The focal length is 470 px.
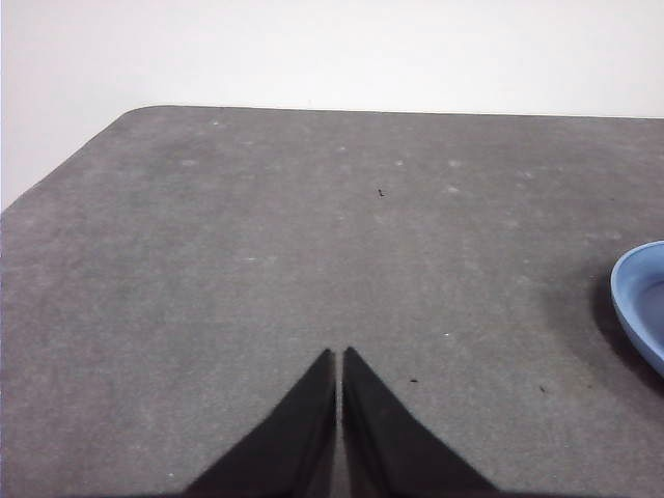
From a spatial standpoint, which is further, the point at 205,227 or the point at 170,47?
the point at 170,47

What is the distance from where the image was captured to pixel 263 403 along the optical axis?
0.255 metres

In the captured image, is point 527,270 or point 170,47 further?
point 170,47

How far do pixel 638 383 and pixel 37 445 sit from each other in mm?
324

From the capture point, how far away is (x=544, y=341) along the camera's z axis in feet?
0.989

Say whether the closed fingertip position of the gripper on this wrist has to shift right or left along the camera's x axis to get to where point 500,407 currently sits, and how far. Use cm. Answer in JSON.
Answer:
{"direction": "right", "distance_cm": 8.6}

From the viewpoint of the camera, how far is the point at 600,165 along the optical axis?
0.556m

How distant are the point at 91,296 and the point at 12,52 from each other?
0.514 m

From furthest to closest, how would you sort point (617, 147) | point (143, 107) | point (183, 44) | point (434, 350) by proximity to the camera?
point (143, 107)
point (183, 44)
point (617, 147)
point (434, 350)

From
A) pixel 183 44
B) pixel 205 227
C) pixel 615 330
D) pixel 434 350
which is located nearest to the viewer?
pixel 434 350

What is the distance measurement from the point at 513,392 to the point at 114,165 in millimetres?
455

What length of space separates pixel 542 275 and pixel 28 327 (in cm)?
35.9

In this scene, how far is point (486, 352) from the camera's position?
293 millimetres

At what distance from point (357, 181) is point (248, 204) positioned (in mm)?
121

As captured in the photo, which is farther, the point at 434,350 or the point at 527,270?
the point at 527,270

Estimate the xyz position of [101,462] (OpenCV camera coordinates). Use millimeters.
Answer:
(-113, 101, 224)

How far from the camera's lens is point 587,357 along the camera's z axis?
11.49 inches

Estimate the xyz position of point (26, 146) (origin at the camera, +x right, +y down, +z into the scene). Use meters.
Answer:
(-0.470, -0.155, 0.710)

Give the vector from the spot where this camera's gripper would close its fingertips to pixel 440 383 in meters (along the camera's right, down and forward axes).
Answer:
(0.057, 0.047, 0.147)

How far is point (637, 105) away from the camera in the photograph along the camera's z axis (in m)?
0.707

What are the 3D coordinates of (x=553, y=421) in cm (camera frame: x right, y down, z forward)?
(11.3, 9.1, 25.1)

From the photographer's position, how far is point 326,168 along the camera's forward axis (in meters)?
0.525

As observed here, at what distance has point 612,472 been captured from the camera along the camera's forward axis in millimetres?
227

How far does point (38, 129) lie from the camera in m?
0.697

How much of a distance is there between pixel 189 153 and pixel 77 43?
26.3cm

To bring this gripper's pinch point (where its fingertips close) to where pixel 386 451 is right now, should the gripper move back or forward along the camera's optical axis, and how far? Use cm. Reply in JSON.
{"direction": "back", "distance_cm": 4.8}

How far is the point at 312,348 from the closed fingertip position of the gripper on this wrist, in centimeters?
17.1
